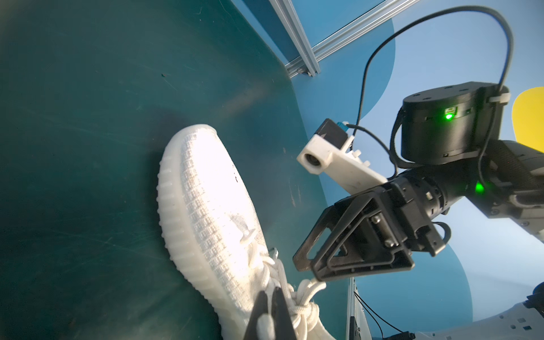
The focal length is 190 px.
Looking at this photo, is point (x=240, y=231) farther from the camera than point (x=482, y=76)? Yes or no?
no

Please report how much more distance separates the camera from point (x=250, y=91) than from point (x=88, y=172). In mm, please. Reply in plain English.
Depth difference is 214 mm.

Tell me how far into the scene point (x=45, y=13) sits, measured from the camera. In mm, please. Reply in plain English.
Close to 103 mm.

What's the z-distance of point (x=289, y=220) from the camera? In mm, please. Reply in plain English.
About 322 mm from the camera.

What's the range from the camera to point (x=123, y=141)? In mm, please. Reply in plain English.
Depth: 120 mm.

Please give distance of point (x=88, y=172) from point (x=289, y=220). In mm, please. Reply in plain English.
About 265 mm.

